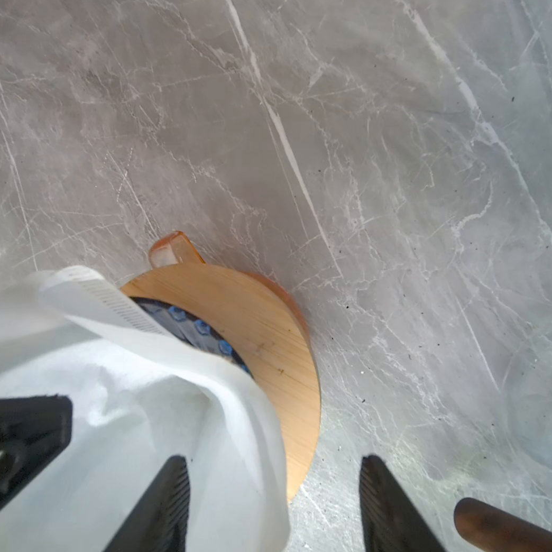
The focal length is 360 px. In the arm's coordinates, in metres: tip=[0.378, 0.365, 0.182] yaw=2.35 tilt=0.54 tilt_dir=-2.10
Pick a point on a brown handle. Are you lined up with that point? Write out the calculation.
Brown handle: pixel (510, 536)
Where the gripper would land: (276, 474)
Offset right in the image ≈ 0.102 m
Offset up in the image ≈ -0.069 m
Image right, in the arm's axes = (cos(yaw), sin(yaw)) = (cos(2.35), sin(2.35)) = (-0.703, 0.711)
Image up, in the arm's axes = (-sin(yaw), cos(yaw)) = (-0.711, -0.703)
Move = offset right × image right + offset up × image up = 0.102 × (-0.703, 0.711) + (-0.069) × (-0.711, -0.703) = (-0.023, 0.121) m
New position = tip + move = (0.378, 0.365) + (-0.023, 0.121) = (0.355, 0.486) m
Length of the move = √((-0.023)² + 0.121²) = 0.123 m
Lined up (within 0.02 m)? 0.123 ≥ 0.02, so no
